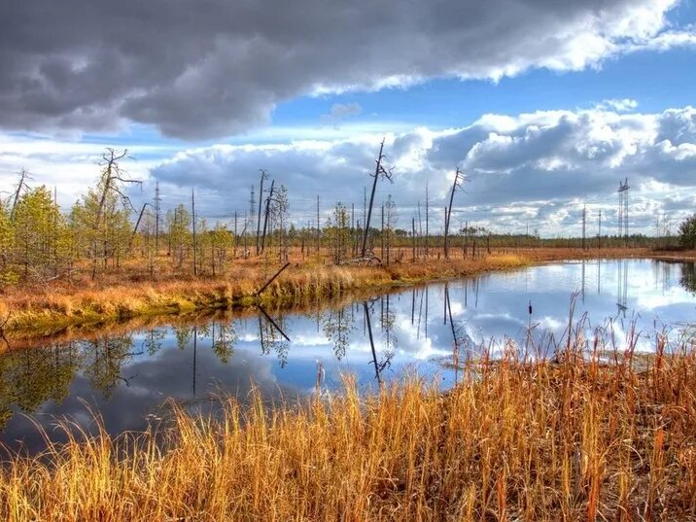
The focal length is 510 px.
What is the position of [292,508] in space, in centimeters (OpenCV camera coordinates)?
(-50, 221, 453)

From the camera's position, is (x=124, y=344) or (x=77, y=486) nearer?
(x=77, y=486)

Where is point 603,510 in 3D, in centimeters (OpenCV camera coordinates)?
(205, 201, 407)

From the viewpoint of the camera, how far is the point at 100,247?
3218cm

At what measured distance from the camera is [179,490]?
4.84 metres

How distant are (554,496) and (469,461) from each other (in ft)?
3.37

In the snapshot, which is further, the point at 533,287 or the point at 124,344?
the point at 533,287

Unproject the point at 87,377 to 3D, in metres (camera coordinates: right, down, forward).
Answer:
(-6.83, 3.06, 13.40)

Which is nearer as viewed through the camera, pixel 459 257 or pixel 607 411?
pixel 607 411

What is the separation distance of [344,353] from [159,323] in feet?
32.3

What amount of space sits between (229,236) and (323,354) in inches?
1040

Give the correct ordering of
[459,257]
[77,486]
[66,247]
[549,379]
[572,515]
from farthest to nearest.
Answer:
[459,257] > [66,247] > [549,379] > [77,486] > [572,515]

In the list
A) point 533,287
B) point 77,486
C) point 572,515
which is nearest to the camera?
point 572,515

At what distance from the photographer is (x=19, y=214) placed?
3020cm

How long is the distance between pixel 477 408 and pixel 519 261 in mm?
60542

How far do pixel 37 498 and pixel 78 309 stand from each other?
1824 centimetres

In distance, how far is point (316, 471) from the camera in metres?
5.16

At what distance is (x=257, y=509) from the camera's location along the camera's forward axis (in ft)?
15.0

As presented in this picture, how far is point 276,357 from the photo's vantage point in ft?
51.1

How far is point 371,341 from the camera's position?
1754 cm

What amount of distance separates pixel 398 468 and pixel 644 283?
122 feet

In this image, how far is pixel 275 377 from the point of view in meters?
12.9

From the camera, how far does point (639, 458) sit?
16.4 ft
